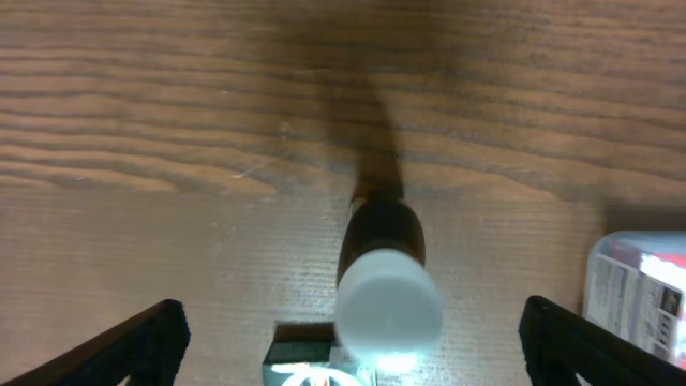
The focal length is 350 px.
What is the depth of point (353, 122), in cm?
19.5
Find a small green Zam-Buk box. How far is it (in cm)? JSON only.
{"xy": [306, 360], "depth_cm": 18.8}
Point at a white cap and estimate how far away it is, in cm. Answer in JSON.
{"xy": [389, 300], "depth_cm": 9.0}
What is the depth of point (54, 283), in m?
0.215
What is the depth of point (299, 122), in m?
0.196
